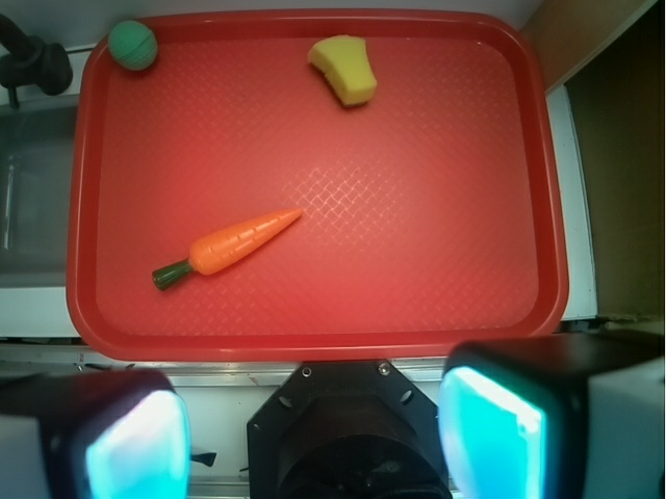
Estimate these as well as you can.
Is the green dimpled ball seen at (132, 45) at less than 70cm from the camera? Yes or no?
Yes
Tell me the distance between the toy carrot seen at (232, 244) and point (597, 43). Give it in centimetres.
32.5cm
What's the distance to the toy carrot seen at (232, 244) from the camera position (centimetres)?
27.4cm
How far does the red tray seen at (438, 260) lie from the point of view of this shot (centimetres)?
29.5cm
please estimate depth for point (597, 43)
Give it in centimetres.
23.4cm
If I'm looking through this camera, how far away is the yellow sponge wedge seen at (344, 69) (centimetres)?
28.6cm
